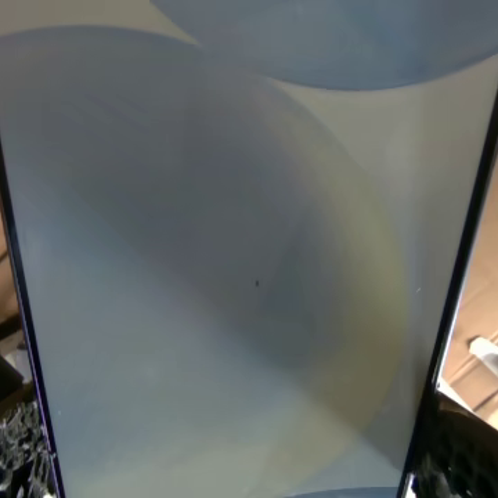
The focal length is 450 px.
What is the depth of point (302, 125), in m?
0.07
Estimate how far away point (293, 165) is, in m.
0.07
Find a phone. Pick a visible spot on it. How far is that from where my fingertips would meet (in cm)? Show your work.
Where the fingertips would meet: at (234, 408), depth ~ 9.5 cm
Phone: at (245, 143), depth ~ 6.8 cm
Ahead = object depth - fingertip depth = 6.8 - 9.5 = -2.7 cm
Right of the fingertips ~ 0.2 cm
Down from the fingertips ~ -5.0 cm
Distance = sqrt(ahead**2 + right**2 + down**2) = sqrt((-2.7)**2 + 0.2**2 + (-5.0)**2) = 5.7 cm
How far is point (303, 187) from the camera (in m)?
0.07
